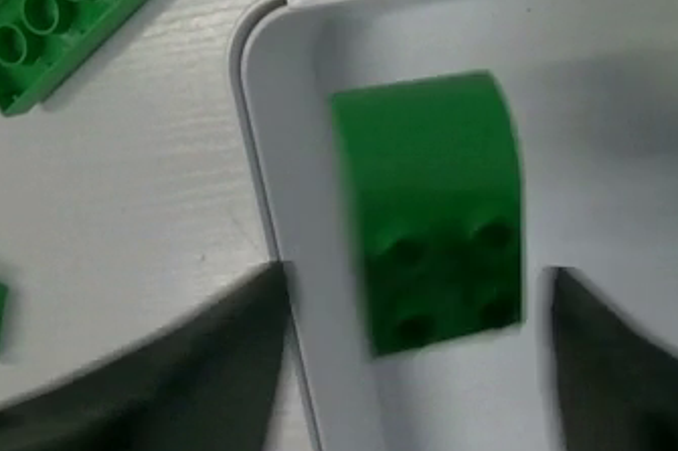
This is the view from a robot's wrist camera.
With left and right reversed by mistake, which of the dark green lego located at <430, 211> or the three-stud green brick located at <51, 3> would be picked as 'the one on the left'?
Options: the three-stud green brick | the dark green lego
the dark green lego
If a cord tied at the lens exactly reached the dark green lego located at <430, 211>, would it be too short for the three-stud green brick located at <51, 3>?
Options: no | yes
yes
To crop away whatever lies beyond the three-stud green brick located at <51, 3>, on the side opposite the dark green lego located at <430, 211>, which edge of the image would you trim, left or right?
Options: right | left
left
